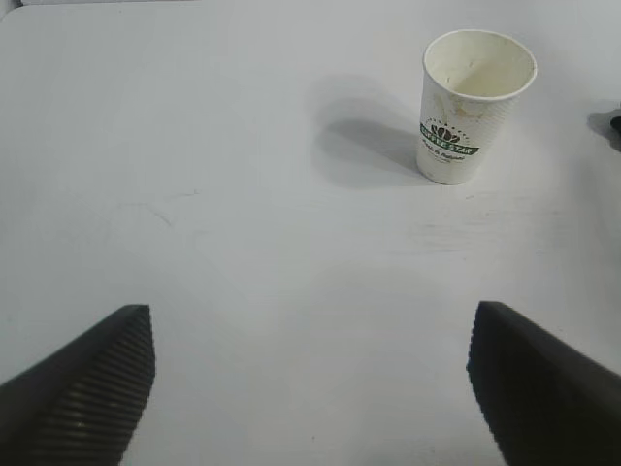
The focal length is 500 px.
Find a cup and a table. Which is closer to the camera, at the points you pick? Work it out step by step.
Cup: at (470, 108), depth ≈ 37.6 cm
Table: at (243, 224), depth ≈ 44.1 cm
Compare the depths: 37.6 < 44.1
Closer to the camera: cup
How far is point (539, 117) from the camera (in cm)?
51.7
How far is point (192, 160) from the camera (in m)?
0.486
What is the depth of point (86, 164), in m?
0.481
